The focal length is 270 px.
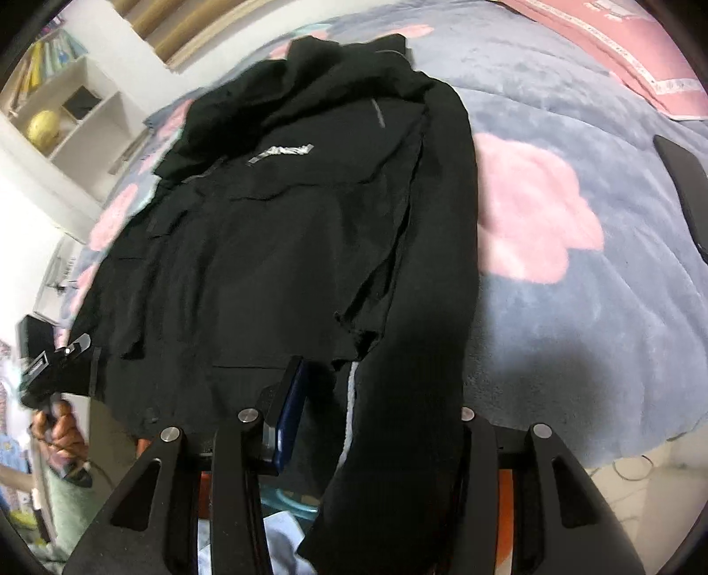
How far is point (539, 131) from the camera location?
5.53 inches

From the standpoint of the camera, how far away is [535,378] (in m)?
0.095

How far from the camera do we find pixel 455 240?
10.4cm

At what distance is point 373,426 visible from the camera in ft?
0.234

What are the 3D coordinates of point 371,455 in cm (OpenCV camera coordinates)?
(0.5, 4.3, 6.3)

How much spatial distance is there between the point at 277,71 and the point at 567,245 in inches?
13.52

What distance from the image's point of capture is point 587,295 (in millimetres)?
96

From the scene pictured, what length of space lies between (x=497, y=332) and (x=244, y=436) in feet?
0.356

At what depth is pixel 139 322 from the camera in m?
0.205

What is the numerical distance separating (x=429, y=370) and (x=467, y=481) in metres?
0.037

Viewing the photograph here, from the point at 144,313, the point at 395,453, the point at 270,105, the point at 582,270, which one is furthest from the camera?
the point at 270,105

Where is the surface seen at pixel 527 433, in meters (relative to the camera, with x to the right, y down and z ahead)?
(0.051, 0.041, 0.060)

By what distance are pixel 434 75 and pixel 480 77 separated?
0.057 metres

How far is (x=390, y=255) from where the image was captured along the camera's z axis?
12.4 centimetres

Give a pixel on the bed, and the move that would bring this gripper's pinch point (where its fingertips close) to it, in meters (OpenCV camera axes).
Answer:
(575, 319), offset (0.103, -0.025, -0.034)

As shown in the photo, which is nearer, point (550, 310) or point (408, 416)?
point (408, 416)

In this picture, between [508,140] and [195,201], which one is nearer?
[508,140]

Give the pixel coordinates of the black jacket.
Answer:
(283, 248)

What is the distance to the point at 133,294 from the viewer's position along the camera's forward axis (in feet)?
0.718
